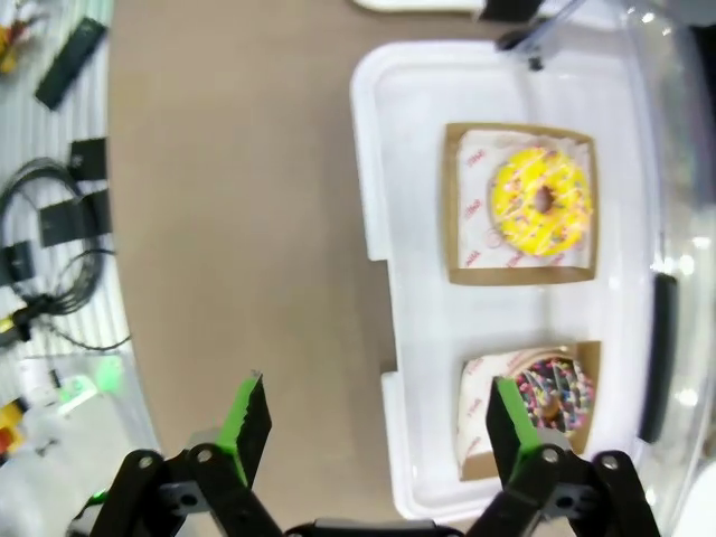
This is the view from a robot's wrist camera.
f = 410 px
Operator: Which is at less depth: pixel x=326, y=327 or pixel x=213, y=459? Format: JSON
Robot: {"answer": "pixel x=213, y=459"}
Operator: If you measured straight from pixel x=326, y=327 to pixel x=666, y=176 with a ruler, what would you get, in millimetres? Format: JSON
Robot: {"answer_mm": 391}
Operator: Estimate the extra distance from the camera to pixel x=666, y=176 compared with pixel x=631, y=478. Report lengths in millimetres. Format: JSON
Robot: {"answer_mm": 263}
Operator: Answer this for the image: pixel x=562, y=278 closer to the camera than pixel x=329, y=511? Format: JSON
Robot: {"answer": true}
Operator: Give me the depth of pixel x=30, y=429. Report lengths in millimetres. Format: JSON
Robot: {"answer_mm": 392}
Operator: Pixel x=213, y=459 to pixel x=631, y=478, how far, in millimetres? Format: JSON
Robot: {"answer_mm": 106}
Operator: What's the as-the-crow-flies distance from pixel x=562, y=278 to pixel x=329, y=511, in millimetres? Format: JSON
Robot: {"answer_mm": 336}
